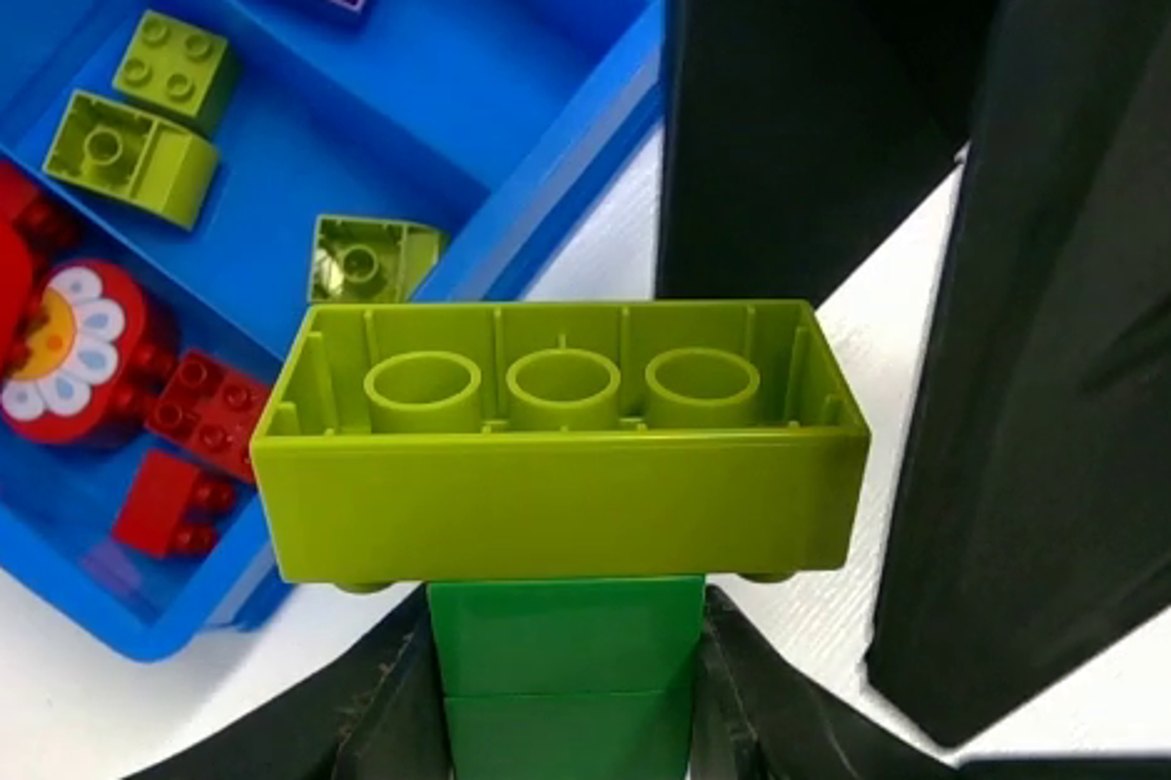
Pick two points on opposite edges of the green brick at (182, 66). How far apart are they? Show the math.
Physical size ~ 3.2 cm
Edges: (162, 110), (200, 29)
Apparent size = sqrt((200 - 162)**2 + (110 - 29)**2) = 89 px
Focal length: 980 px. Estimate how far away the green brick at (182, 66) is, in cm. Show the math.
Depth = focal length * physical size / apparent size = 980 * 3.2 / 89 = 35.2 cm
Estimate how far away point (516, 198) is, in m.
0.282
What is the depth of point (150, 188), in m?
0.337
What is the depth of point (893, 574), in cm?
8.3
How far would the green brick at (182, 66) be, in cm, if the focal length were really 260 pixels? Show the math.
Depth = focal length * physical size / apparent size = 260 * 3.2 / 89 = 9.3 cm
